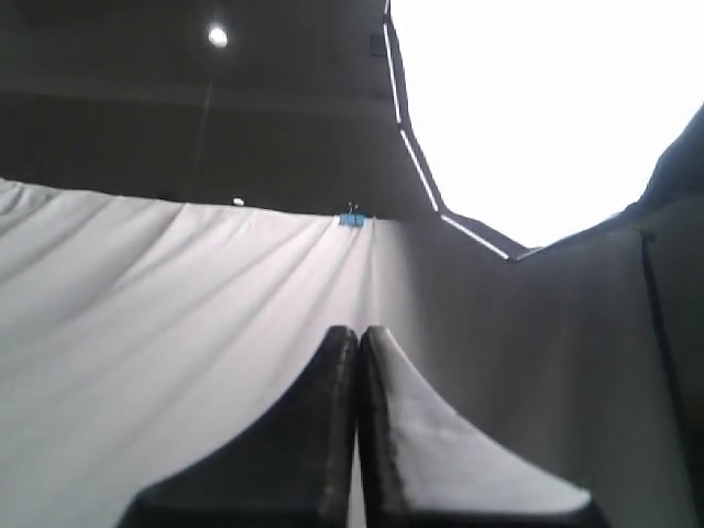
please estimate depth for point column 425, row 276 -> Approximately 1.07 meters.
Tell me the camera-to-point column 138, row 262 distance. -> Approximately 1.02 meters.
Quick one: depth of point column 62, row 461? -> 0.84 meters.
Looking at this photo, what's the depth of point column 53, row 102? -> Its depth is about 3.07 meters.
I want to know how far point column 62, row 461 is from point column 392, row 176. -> Straight line: 2.34 meters.
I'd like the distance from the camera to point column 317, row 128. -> That's 3.12 meters.
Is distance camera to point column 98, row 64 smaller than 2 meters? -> nope
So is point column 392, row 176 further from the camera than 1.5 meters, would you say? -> yep
